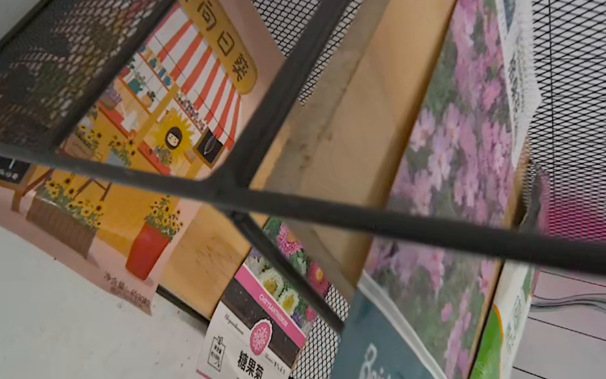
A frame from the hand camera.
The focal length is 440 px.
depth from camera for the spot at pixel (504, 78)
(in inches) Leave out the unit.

7.7

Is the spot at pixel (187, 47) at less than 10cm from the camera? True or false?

False

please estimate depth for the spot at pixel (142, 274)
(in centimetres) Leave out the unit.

24.5

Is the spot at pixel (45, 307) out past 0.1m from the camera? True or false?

True

